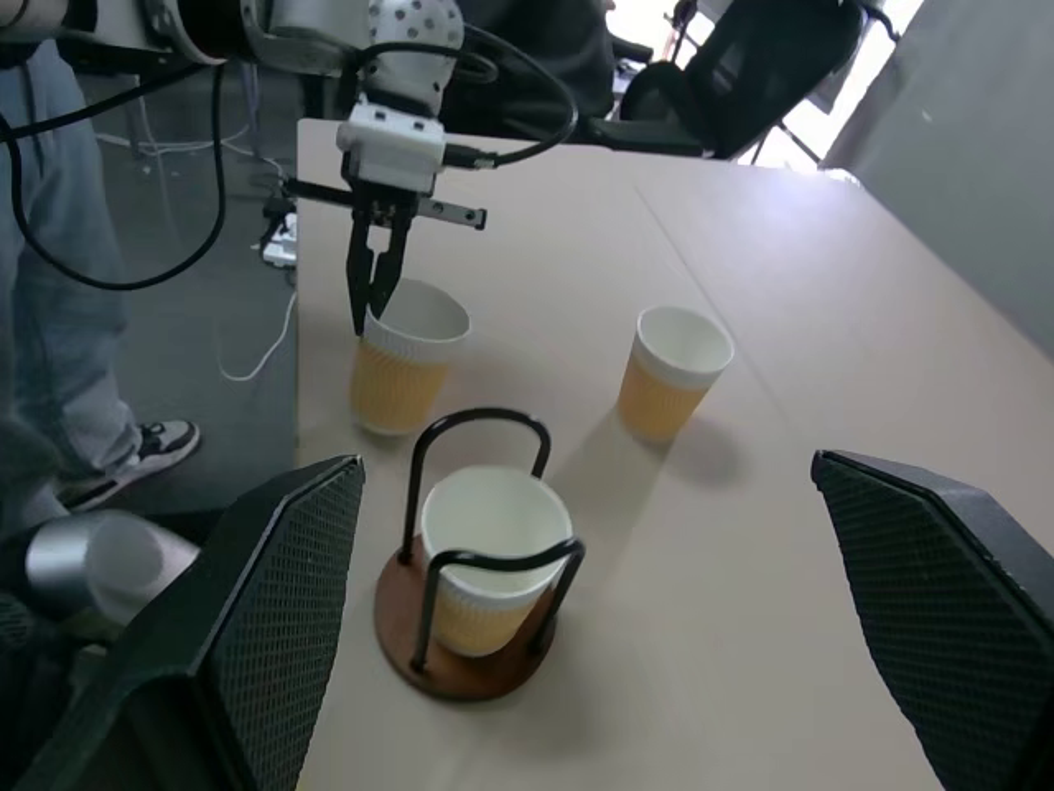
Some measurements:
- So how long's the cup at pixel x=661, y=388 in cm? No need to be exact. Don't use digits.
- Ten centimetres.
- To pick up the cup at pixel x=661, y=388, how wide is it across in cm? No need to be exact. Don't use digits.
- Six centimetres.
